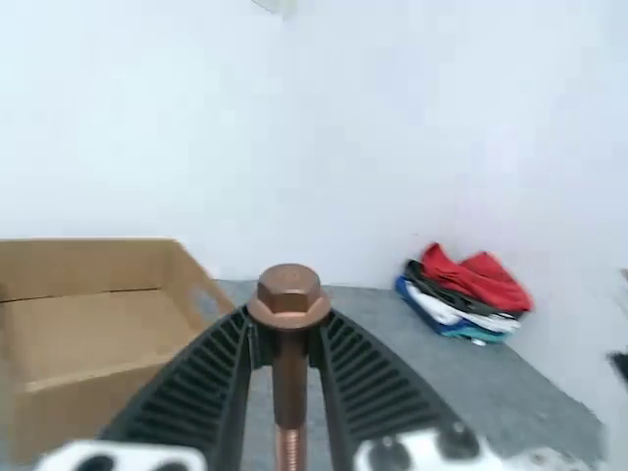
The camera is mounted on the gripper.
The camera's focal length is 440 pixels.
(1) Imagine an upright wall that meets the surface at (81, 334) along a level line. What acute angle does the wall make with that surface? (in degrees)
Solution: 89
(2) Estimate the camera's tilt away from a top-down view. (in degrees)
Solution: 72
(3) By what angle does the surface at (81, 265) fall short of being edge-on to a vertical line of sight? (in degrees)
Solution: 1
